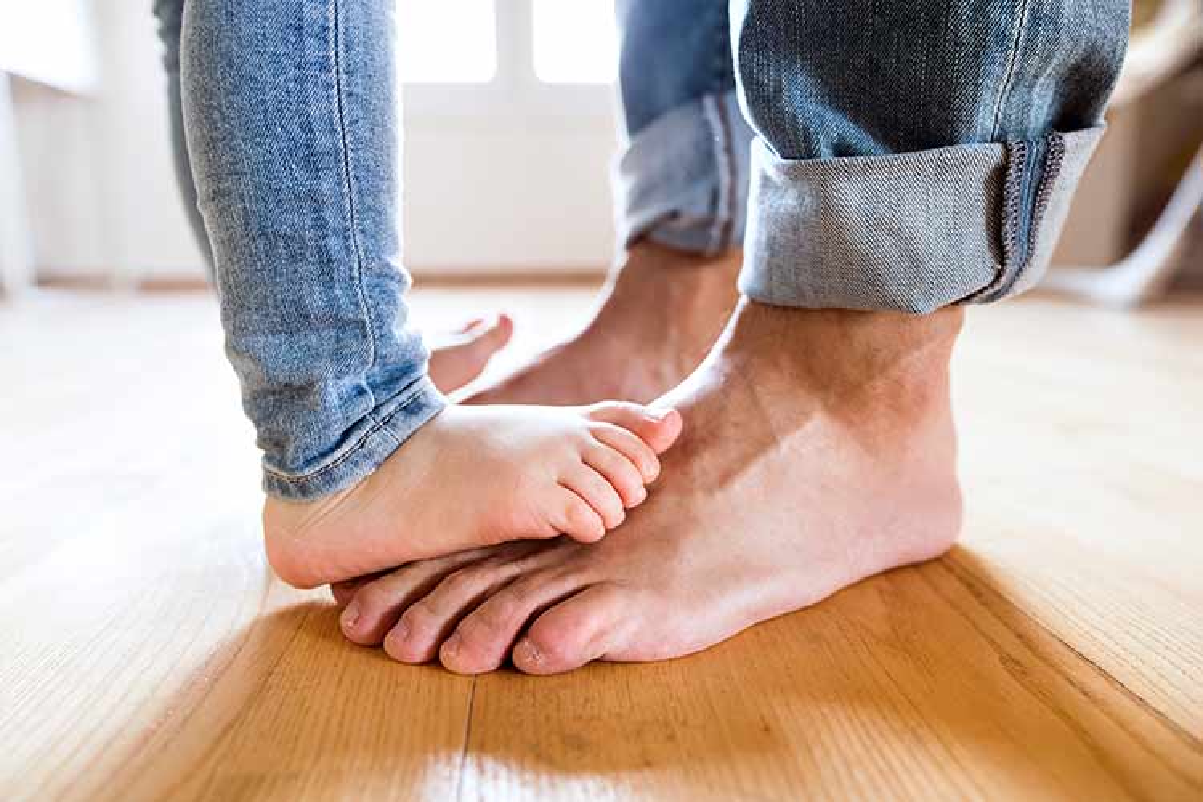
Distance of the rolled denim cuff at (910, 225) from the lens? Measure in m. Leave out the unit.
0.582

